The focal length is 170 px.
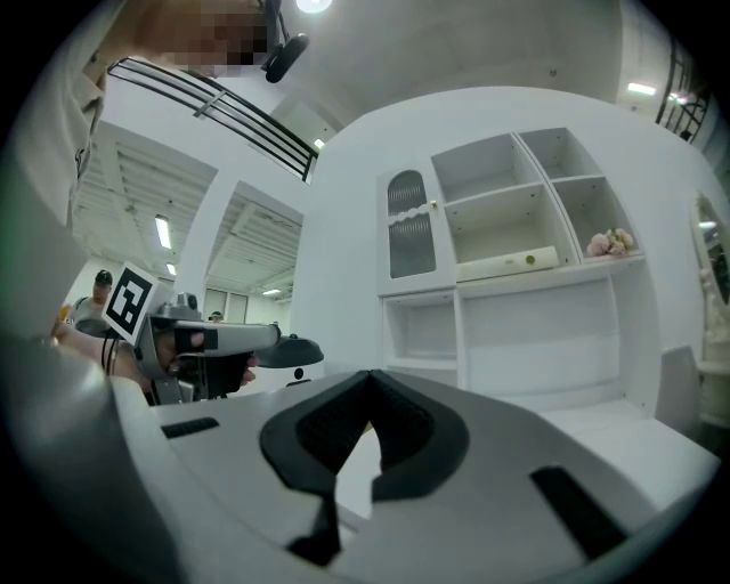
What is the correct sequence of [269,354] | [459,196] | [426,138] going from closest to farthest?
1. [269,354]
2. [459,196]
3. [426,138]

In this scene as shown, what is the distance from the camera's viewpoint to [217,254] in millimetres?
2898

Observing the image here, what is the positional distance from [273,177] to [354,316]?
5.472ft

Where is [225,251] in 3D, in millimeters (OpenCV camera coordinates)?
(-2911, -751, 2848)

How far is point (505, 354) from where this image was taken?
555 millimetres

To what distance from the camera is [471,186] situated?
0.732 meters

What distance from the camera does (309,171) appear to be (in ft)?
6.766

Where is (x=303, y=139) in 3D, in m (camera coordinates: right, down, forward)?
(-1.013, -2.320, 2.086)

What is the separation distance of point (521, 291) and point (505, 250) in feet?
0.606

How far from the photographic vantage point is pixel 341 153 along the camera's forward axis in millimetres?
1651

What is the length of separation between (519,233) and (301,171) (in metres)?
2.479

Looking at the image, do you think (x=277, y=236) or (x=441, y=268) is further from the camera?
(x=277, y=236)

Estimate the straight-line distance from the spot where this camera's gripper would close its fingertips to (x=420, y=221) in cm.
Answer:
62.5

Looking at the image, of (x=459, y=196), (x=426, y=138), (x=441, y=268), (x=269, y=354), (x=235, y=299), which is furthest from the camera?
(x=235, y=299)

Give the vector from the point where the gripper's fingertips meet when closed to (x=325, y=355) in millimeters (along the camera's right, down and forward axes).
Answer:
(-298, 416, 1036)

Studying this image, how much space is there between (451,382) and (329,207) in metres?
1.621

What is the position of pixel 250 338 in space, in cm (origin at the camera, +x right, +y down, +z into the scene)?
(-11.3, 4.7, 14.2)

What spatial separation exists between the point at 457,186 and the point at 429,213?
1.307 feet

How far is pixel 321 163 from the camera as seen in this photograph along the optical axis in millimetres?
1923

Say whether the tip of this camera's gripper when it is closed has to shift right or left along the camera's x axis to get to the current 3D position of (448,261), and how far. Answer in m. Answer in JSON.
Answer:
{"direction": "right", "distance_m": 0.265}

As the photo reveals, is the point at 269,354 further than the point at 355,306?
No

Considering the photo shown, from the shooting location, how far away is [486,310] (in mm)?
636

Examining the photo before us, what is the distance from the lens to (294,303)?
1513mm

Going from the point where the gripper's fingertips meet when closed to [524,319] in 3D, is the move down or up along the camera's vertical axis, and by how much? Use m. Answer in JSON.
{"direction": "down", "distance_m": 0.071}

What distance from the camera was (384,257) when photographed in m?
0.677

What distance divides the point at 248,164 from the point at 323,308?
1.569 metres

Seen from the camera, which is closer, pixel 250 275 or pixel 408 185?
pixel 408 185
